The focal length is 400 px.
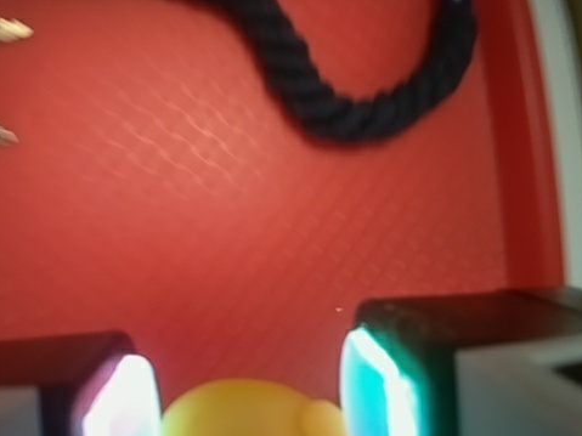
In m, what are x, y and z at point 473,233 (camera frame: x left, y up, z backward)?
(-0.078, -0.007, -0.177)

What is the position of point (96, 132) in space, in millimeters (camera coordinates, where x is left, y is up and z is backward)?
(72, 32, -142)

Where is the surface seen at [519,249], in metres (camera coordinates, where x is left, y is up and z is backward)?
(-0.097, -0.013, -0.175)

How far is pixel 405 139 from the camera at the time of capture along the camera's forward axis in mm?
168

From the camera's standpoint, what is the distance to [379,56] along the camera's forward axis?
0.537 ft

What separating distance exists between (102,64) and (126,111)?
0.02 m

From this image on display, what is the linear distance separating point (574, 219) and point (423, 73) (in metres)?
0.11

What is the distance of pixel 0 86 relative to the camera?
0.13 meters

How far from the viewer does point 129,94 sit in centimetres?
14.4

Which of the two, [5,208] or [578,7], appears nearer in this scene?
[5,208]

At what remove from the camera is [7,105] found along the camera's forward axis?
13.4 centimetres

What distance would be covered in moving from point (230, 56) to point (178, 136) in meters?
0.04

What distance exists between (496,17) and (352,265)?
0.378ft

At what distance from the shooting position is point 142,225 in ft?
0.48

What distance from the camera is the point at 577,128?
7.55 inches

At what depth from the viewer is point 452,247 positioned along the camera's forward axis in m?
0.18

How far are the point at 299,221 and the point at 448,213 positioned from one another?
65mm

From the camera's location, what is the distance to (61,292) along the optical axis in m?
0.14

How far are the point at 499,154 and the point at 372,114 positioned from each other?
0.204ft
